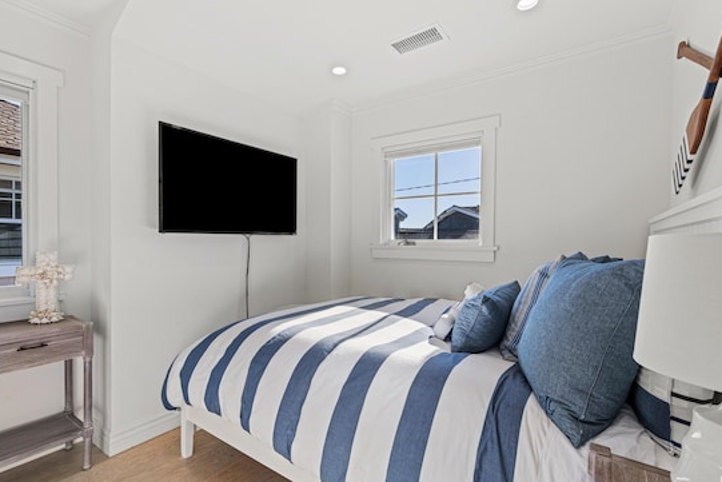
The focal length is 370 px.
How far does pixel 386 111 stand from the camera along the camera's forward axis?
10.7 feet

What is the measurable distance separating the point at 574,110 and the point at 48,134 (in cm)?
316

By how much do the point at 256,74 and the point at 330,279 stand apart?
1.72m

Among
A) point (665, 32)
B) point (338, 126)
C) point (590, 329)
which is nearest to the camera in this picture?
point (590, 329)

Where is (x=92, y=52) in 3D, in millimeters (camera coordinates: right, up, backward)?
(-1609, 1125, -2188)

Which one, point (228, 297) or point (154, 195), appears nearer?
point (154, 195)

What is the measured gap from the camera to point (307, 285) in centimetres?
343

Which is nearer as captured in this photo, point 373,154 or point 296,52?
point 296,52

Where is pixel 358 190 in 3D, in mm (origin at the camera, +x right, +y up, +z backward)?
(-30, 459, -3409)

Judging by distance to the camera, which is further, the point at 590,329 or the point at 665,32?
the point at 665,32

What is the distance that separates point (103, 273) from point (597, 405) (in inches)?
94.1

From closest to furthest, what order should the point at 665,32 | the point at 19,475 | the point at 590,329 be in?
the point at 590,329 < the point at 19,475 < the point at 665,32

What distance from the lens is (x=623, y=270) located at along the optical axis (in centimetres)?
102

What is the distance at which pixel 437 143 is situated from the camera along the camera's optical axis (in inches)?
120

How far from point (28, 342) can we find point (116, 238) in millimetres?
657

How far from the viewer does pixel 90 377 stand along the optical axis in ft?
6.19

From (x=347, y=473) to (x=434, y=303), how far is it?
1.33 m

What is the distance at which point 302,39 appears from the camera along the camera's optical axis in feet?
7.80

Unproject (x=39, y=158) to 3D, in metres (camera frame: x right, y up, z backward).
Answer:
(-1.77, 0.45, -1.99)

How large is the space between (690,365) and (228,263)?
2.66m

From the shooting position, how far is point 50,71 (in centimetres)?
203

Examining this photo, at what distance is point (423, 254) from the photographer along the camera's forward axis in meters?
3.05

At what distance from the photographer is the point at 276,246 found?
10.4 ft
